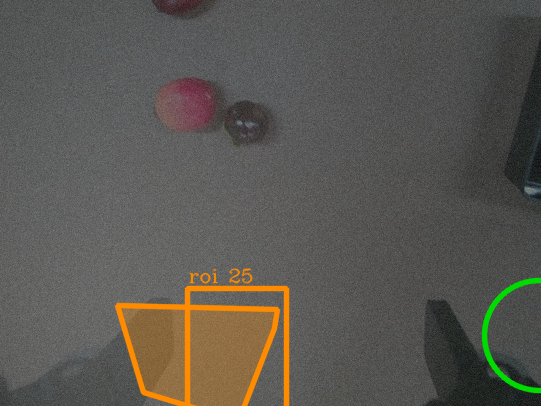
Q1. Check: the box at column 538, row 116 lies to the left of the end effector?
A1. No.

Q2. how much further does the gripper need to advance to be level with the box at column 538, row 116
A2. Something like 34.2 cm.

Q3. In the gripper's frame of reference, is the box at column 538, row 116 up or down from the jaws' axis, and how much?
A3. Looks like 8.3 cm up.

